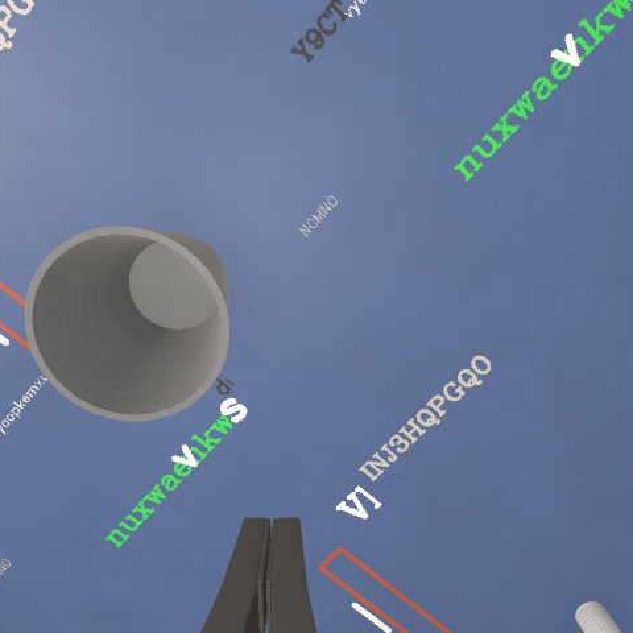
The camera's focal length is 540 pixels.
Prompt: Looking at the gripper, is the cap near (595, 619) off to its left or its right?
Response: Looks like right.

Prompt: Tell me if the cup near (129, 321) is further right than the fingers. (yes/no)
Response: no

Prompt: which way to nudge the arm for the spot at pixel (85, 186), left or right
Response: Should be left.

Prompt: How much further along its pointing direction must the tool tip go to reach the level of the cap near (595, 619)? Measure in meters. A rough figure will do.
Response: The cap near (595, 619) is 0.16 m ahead.

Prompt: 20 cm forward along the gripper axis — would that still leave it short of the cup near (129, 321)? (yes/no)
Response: no

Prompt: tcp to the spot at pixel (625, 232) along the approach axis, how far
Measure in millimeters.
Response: 180 mm forward.

